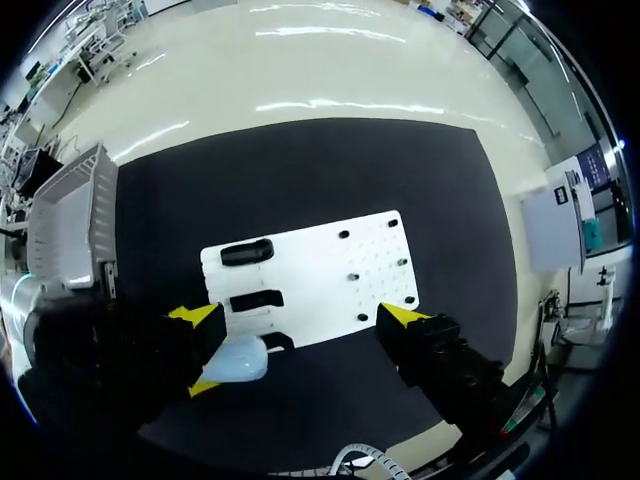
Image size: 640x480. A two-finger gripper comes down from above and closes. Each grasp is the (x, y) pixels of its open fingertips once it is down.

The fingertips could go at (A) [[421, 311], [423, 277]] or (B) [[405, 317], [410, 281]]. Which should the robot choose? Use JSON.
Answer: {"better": "B", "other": "misses"}

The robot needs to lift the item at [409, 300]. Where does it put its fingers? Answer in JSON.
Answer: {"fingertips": [[407, 310], [411, 288]]}

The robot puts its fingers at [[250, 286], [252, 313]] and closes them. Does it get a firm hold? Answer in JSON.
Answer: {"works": true}

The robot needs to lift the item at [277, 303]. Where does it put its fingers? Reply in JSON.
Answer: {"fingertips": [[255, 282], [261, 314]]}

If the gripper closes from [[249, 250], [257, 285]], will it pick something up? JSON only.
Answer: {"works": false, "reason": "finger_hits_object"}

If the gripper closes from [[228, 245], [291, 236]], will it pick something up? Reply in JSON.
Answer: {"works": false, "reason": "finger_hits_object"}

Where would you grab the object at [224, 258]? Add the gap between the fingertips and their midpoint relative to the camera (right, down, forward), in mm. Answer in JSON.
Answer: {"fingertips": [[245, 236], [252, 272]], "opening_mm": 46, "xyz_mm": [-75, 27, 263]}

